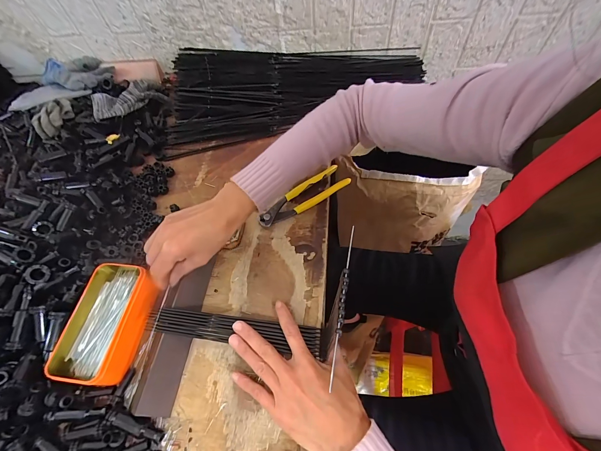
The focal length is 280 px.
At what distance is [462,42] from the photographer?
1.875 feet

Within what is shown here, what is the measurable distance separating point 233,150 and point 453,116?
382 millimetres

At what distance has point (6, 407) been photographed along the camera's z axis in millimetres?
317

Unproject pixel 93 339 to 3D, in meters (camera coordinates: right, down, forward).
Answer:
(-0.269, 0.148, 0.360)

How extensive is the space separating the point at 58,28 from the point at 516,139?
84.9cm

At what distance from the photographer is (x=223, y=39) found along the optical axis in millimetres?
578

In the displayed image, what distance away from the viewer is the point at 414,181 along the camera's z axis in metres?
0.617

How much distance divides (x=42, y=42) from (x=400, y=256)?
895 mm

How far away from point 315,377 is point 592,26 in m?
0.797

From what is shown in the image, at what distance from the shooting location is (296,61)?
0.589 metres

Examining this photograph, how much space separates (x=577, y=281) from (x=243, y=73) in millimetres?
598

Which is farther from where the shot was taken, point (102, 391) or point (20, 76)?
point (20, 76)

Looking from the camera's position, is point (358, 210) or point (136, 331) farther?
point (358, 210)

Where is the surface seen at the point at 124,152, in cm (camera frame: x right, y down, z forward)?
(-33.1, -13.7, 52.3)

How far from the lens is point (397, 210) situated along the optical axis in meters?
0.681

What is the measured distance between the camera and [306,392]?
302 mm

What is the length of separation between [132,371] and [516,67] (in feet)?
1.739

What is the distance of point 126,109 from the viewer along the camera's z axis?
54.6 centimetres

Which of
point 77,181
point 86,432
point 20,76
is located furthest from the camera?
point 20,76

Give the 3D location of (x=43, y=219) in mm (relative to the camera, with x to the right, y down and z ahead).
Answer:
(-393, -9, 423)

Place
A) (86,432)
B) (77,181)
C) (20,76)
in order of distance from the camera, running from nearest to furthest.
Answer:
1. (86,432)
2. (77,181)
3. (20,76)

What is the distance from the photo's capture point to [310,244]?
0.428 m

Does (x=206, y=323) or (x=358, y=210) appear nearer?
(x=206, y=323)
